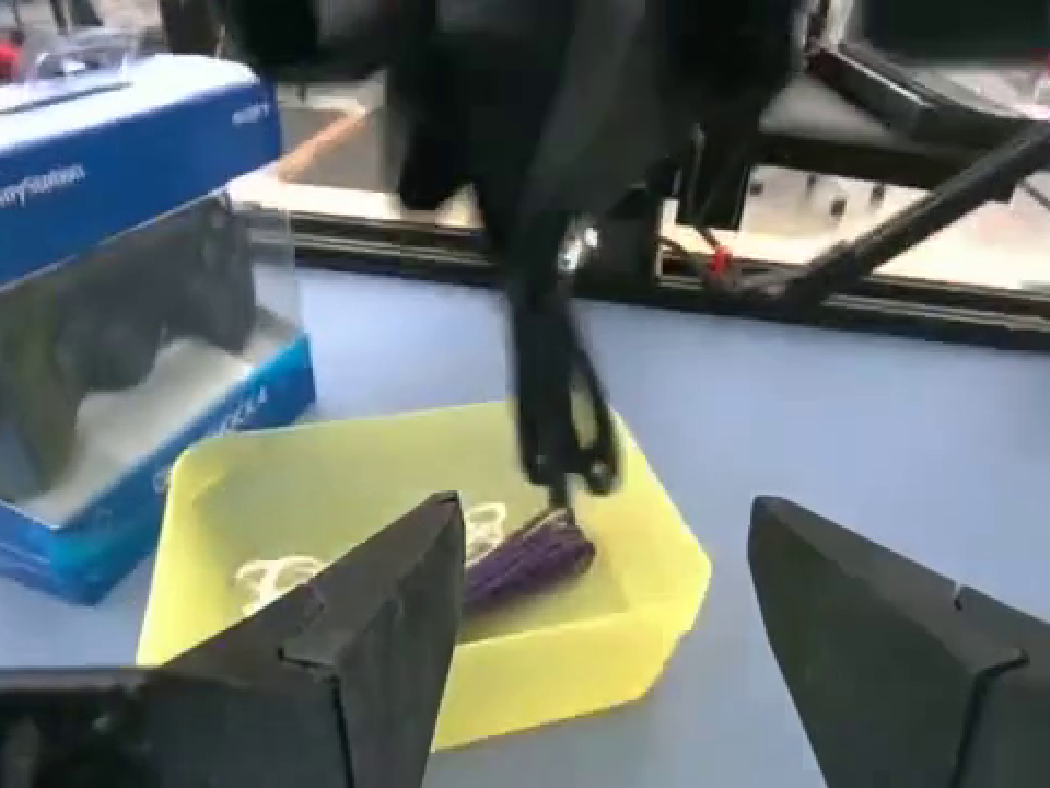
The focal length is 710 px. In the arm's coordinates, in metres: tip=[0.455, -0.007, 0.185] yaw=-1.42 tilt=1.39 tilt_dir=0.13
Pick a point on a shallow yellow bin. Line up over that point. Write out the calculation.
Shallow yellow bin: at (289, 491)
Where the gripper would land: below the image
Error right in the image ≈ -0.123 m
Error up in the image ≈ 0.189 m
Image right, in the arm's axes = (cos(yaw), sin(yaw)) = (cos(-1.42), sin(-1.42)) = (0.150, -0.989)
Image up, in the arm's axes = (-sin(yaw), cos(yaw)) = (0.989, 0.150)
Move = error right * image right + error up * image up = -0.123 * (0.150, -0.989) + 0.189 * (0.989, 0.150) = (0.168, 0.150) m
Target = tip + move = (0.455, -0.007) + (0.168, 0.150) = (0.623, 0.143) m
Length of the move = sqrt(0.168^2 + 0.150^2) = 0.225 m
Lined up to begin with (within 0.02 m)? 0.225 >= 0.02, so no
